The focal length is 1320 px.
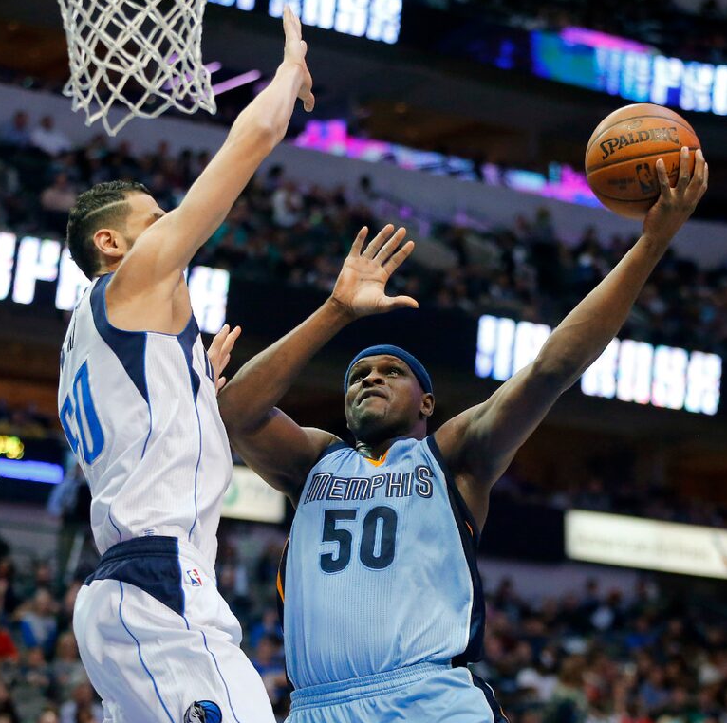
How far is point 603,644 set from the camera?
55.5 feet

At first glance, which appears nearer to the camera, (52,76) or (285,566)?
(285,566)

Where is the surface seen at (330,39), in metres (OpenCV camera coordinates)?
(-0.59, -5.82, 23.84)

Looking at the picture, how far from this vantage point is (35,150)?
1925 cm

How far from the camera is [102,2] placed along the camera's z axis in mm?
11768

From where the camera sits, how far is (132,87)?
2164 centimetres

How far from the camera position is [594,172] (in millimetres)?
5029

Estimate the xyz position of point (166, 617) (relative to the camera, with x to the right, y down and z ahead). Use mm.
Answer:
(-500, 650, 3347)

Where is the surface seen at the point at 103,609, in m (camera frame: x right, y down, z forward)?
(-0.67, 0.64, 3.40)

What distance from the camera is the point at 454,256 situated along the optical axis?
73.9ft

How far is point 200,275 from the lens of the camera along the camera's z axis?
1873 centimetres

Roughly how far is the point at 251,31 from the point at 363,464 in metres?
19.5

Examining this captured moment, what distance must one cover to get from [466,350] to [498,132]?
935 centimetres

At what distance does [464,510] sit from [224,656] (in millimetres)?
1481

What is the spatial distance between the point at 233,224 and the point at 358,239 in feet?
50.3

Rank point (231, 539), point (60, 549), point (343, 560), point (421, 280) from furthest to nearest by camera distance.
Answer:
point (421, 280) → point (231, 539) → point (60, 549) → point (343, 560)

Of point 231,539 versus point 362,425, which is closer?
point 362,425

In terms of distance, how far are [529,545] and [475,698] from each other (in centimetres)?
1638

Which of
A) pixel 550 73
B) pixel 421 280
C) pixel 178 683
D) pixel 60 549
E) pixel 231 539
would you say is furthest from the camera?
pixel 550 73

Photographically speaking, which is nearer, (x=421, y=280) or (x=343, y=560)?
(x=343, y=560)

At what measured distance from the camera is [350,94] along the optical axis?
25.9 meters

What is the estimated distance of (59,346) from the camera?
66.4 ft

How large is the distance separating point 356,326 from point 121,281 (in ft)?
55.3
